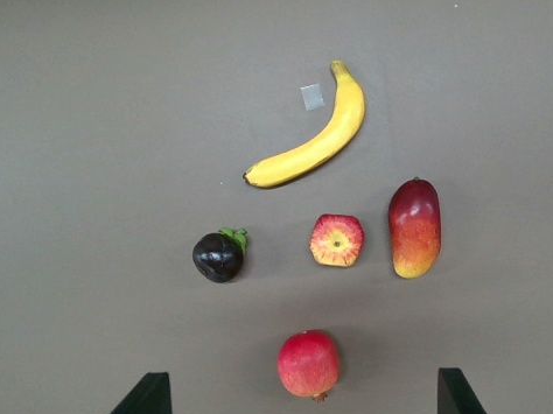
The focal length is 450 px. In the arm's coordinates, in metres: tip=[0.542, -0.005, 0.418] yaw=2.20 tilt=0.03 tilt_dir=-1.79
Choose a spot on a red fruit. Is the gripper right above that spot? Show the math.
Red fruit: pixel (307, 356)
Going straight down, the gripper lands at: (333, 241)
Gap right in the picture ≈ -0.034 m
Gap up in the picture ≈ -0.135 m
Picture right, in the arm's axes = (cos(yaw), sin(yaw)) = (cos(2.20), sin(2.20)) = (-0.589, 0.808)
Picture up, in the arm's axes = (-sin(yaw), cos(yaw)) = (-0.808, -0.589)
Move = gap right × picture right + gap up × picture up = -0.034 × (-0.589, 0.808) + (-0.135) × (-0.808, -0.589) = (0.129, 0.052) m
Goal = tip + move = (0.542, -0.005) + (0.129, 0.052) = (0.671, 0.047) m
Length of the move = √(0.129² + 0.052²) = 0.139 m
Lined up (within 0.02 m)? 0.139 ≥ 0.02, so no
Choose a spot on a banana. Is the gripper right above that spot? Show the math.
Banana: pixel (277, 169)
Going straight down, the gripper lands at: (333, 241)
Gap right in the picture ≈ -0.069 m
Gap up in the picture ≈ 0.086 m
Picture right, in the arm's axes = (cos(yaw), sin(yaw)) = (cos(2.20), sin(2.20)) = (-0.589, 0.808)
Picture up, in the arm's axes = (-sin(yaw), cos(yaw)) = (-0.808, -0.589)
Move = gap right × picture right + gap up × picture up = -0.069 × (-0.589, 0.808) + 0.086 × (-0.808, -0.589) = (-0.029, -0.106) m
Goal = tip + move = (0.542, -0.005) + (-0.029, -0.106) = (0.513, -0.111) m
Length of the move = √((-0.029)² + (-0.106)²) = 0.110 m
Lined up (within 0.02 m)? 0.110 ≥ 0.02, so no
